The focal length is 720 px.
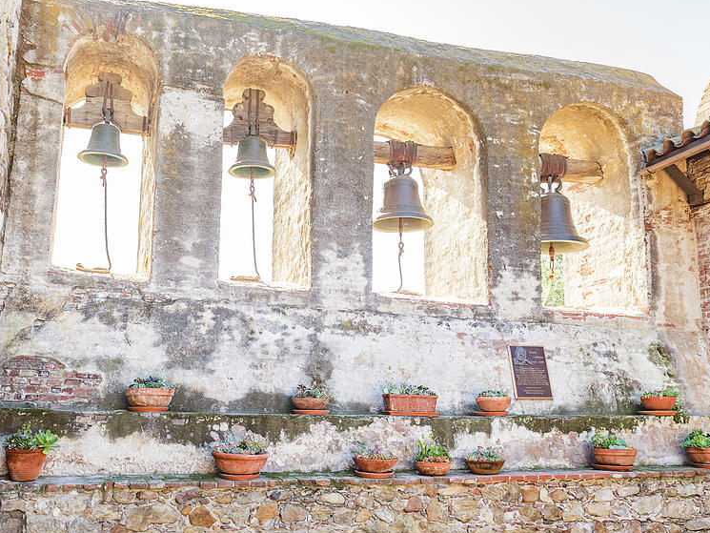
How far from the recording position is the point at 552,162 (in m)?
8.66

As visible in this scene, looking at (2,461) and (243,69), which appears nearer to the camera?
(2,461)

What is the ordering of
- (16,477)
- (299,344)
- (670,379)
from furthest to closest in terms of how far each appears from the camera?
(670,379) → (299,344) → (16,477)

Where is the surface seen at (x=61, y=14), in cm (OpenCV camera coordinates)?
(-274, -235, 662)

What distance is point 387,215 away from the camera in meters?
7.71

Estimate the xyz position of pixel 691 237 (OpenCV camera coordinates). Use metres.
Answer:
(3.99, -0.34, 8.59)

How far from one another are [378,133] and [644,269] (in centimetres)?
361

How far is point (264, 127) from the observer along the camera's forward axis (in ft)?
25.5

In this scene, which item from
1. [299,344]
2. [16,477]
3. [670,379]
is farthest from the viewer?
[670,379]

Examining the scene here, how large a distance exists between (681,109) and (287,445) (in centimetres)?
661

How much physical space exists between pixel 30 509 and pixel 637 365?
20.0 ft

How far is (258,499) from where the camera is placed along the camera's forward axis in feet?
18.5

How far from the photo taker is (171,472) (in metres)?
5.67

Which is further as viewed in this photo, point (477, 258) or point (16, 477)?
point (477, 258)

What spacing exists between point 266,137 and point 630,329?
179 inches

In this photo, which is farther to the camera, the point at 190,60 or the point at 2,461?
the point at 190,60

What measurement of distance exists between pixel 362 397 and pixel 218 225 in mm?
2124

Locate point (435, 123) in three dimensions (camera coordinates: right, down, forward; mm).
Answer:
(959, -1715, 8613)

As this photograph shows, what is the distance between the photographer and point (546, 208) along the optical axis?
27.4 feet

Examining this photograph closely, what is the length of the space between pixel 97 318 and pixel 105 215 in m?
1.22

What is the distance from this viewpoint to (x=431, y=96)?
8119 millimetres

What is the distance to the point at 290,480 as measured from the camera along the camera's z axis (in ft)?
18.8

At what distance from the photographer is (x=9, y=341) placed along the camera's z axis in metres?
5.76
